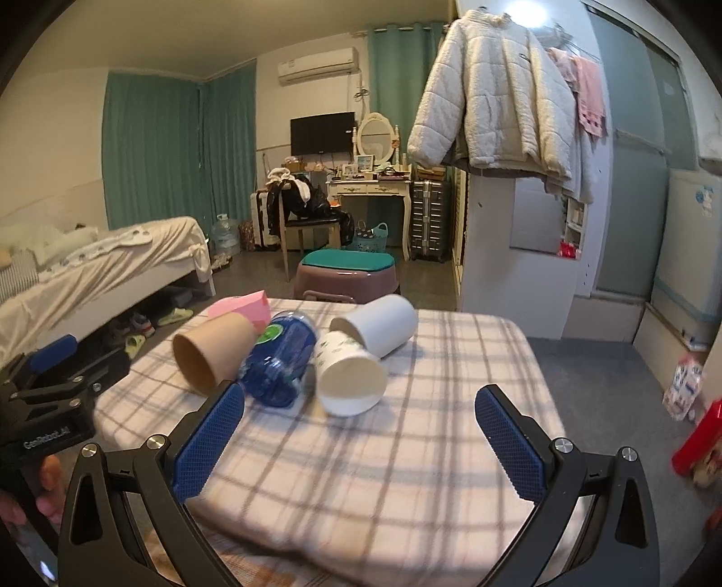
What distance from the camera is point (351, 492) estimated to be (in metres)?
0.19

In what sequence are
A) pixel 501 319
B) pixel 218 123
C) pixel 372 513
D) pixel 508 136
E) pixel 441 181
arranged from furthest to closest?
pixel 218 123 → pixel 441 181 → pixel 508 136 → pixel 501 319 → pixel 372 513

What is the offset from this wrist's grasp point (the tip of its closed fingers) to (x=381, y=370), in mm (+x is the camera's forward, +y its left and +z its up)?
(137, -18, -29)

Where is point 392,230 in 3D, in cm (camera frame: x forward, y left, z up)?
(257.5, -29.5, 68.9)

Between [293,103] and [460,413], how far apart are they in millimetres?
3320

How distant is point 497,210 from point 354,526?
4.017ft

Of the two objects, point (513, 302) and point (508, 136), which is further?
point (513, 302)

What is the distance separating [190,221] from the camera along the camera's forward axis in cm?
152.6

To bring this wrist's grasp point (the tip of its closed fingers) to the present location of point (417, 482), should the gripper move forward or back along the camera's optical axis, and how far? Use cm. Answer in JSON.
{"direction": "forward", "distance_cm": 6.8}

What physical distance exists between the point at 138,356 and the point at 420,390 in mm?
1516

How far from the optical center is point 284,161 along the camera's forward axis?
254.2 centimetres

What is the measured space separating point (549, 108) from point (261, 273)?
2258 mm

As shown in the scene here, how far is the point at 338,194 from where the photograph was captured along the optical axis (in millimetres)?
2387

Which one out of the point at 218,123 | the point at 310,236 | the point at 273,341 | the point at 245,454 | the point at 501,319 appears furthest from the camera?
the point at 218,123

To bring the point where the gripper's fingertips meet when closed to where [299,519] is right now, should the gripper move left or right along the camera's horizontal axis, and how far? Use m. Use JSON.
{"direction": "left", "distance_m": 0.050}

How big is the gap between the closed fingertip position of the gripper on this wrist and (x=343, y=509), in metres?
0.14

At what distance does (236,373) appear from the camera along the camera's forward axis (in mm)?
298

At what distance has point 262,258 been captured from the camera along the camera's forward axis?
2630mm

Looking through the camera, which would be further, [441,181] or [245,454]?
[441,181]

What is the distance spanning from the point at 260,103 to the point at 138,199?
6.011 feet

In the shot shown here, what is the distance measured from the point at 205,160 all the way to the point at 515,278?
3.92 meters

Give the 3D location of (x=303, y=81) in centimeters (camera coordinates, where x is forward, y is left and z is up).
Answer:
(231.5, 63.5, 245.2)

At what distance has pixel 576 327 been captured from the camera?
1.19 meters

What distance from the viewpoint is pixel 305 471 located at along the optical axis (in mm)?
211

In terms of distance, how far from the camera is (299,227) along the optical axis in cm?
189.7

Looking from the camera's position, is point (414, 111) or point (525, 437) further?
point (414, 111)

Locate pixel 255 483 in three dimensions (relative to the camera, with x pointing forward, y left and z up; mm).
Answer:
(194, 92, -157)
